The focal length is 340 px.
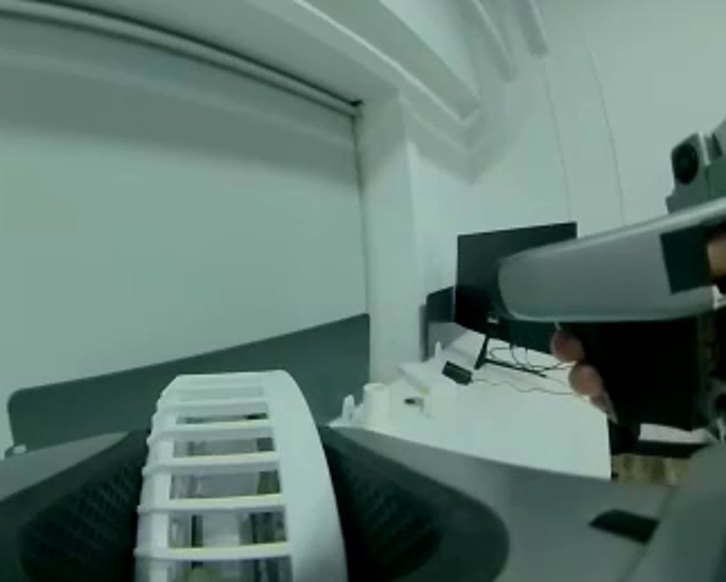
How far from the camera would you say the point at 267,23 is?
72.3 centimetres

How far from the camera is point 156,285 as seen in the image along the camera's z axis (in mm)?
647

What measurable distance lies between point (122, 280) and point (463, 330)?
139.2cm

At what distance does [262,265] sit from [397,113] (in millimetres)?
800

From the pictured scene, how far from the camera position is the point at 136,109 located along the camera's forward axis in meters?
0.58

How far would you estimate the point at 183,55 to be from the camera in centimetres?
68.1

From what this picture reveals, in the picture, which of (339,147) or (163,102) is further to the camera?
(339,147)

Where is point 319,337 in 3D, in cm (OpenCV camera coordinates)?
(-9.0, 9.8, 72.8)

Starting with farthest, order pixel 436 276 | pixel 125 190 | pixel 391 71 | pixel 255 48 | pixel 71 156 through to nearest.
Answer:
pixel 436 276 → pixel 391 71 → pixel 255 48 → pixel 125 190 → pixel 71 156

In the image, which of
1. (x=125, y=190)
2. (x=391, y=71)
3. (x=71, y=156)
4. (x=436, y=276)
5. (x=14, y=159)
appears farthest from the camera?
(x=436, y=276)

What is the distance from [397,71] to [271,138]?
2.135 feet

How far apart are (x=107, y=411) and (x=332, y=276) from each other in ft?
2.97

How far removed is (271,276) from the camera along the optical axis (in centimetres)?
94.8

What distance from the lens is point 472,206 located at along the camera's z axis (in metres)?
2.00

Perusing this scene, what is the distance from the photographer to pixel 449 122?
1.75 meters

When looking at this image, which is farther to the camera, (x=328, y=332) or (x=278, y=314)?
(x=278, y=314)

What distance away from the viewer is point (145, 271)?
0.62 m

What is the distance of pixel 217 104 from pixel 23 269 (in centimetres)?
65.1

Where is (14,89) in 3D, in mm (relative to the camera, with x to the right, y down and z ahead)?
(-628, -402, 351)

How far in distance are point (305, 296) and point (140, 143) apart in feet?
2.17

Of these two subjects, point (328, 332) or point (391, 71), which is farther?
point (391, 71)

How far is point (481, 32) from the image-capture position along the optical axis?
1187 millimetres

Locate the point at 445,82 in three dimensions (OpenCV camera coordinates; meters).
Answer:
(0.461, -0.990, 1.588)
